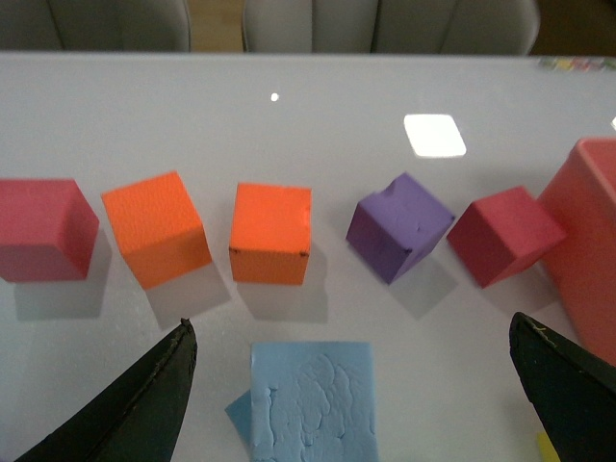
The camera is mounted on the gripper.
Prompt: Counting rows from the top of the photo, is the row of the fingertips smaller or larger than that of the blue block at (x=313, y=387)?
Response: Smaller.

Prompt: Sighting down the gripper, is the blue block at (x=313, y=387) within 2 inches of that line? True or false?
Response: False.

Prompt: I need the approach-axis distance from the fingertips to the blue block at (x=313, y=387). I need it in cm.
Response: 3.9

